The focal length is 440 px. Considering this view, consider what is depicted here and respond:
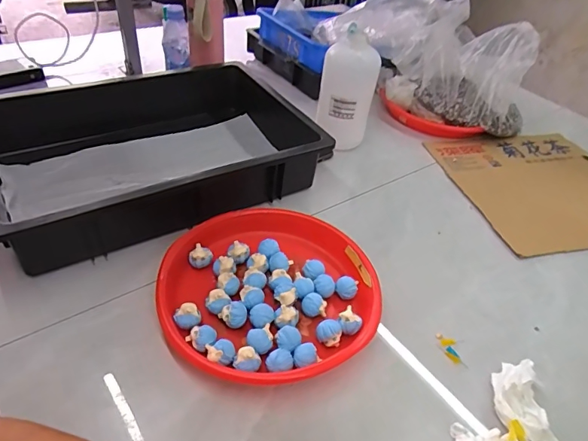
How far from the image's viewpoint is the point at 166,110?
77.4cm

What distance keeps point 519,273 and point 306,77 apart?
0.556m

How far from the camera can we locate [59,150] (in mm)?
701

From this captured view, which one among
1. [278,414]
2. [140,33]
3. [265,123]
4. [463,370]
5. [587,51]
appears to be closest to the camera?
[278,414]

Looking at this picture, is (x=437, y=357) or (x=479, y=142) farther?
(x=479, y=142)

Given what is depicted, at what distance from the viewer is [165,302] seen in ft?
1.584

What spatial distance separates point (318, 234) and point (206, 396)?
24.8cm

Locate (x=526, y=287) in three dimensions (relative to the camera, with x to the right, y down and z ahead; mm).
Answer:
(312, 89, 591)

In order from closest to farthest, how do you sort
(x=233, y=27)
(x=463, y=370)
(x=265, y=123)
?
(x=463, y=370) < (x=265, y=123) < (x=233, y=27)

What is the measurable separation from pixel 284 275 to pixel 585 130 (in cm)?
80.3

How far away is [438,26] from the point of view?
928 millimetres

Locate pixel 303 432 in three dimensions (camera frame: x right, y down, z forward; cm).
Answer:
(0.9, 20.3, 42.1)

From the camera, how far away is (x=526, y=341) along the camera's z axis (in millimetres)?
528

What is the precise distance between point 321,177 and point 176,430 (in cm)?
44.5

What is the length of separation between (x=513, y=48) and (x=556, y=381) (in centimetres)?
69.3

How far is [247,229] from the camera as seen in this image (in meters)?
0.602

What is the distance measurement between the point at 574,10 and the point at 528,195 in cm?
159.4

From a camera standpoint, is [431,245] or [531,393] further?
[431,245]

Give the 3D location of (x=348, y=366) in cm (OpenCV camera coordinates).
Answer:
(5.8, 15.4, 46.7)

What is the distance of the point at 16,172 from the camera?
0.640 meters

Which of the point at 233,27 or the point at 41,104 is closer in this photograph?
the point at 41,104

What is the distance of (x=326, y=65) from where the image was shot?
719 millimetres

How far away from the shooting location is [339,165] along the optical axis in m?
0.771
